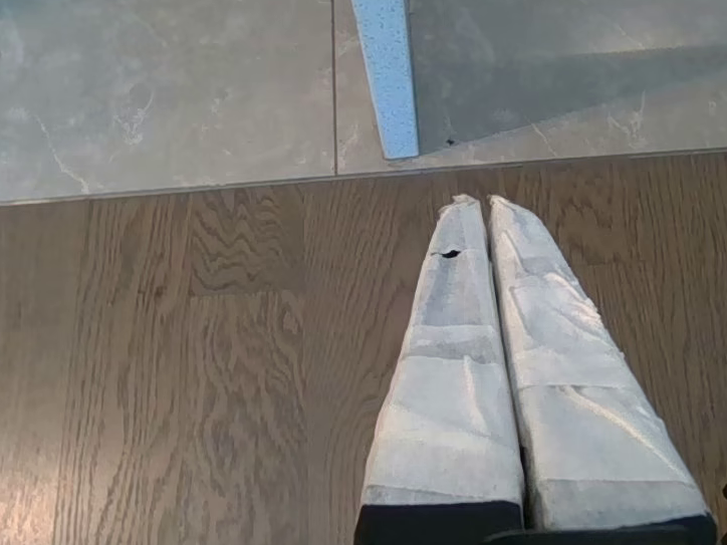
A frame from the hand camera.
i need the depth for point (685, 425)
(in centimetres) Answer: 64.4 centimetres
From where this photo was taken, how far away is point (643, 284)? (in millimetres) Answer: 693 millimetres
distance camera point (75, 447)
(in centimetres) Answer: 71.7 centimetres
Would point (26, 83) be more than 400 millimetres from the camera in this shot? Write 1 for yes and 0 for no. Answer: 1
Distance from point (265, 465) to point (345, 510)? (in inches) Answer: 3.8 inches
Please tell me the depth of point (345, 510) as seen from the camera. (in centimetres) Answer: 65.4 centimetres
